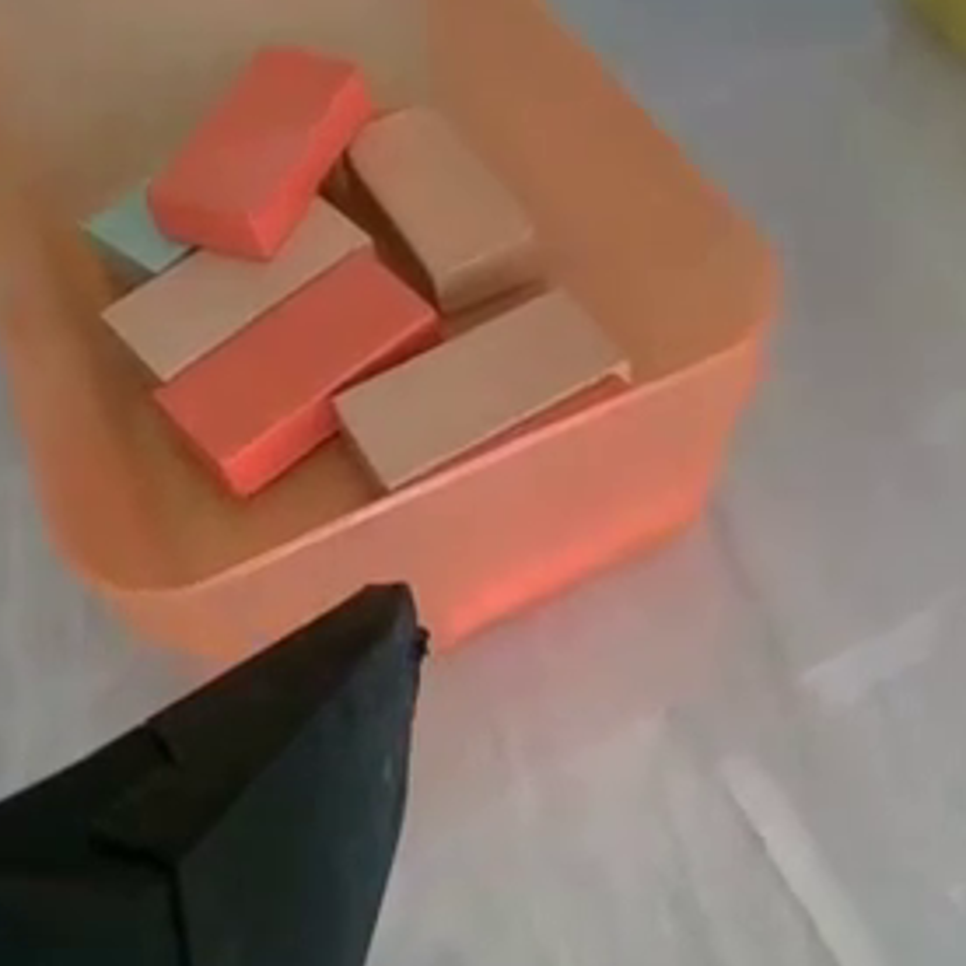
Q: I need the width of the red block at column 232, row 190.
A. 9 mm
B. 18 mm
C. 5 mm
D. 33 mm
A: D
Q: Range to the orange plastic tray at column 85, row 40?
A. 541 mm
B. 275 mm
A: B
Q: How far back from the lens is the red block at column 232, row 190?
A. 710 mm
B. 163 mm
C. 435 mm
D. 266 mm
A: D
